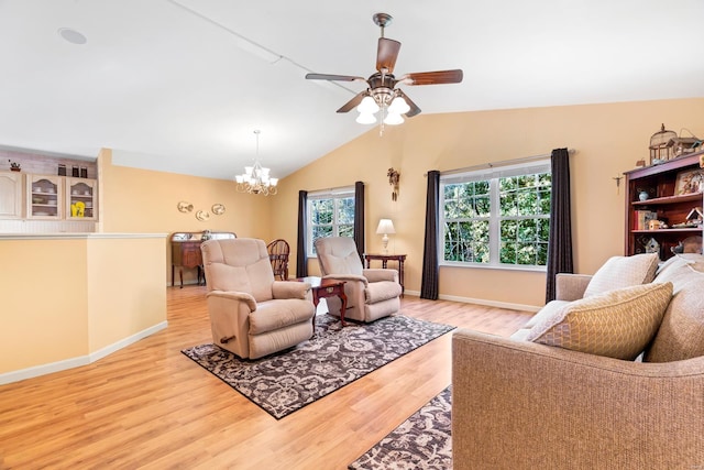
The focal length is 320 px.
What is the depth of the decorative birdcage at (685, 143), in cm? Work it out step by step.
Endpoints: (666, 145), (703, 144)
True span: about 33.2 cm
Span in pixels = sqrt((703 - 666)^2 + (145 - 144)^2) = 37 px
Distance from the camera = focal length * true span / span in pixels = 320 * 33.2 / 37 = 287.1 cm
